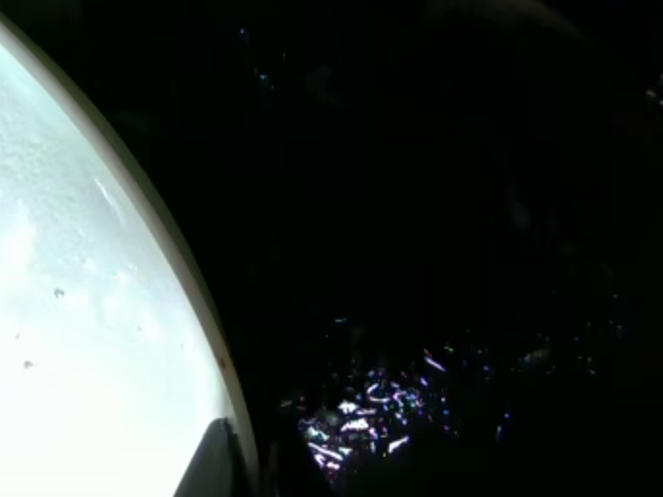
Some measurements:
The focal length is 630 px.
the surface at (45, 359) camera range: 3.9 inches
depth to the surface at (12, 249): 3.7 inches
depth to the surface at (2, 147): 3.5 inches
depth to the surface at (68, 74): 3.3 inches
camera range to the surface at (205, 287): 3.7 inches
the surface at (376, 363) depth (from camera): 3.7 inches
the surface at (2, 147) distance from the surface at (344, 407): 2.6 inches
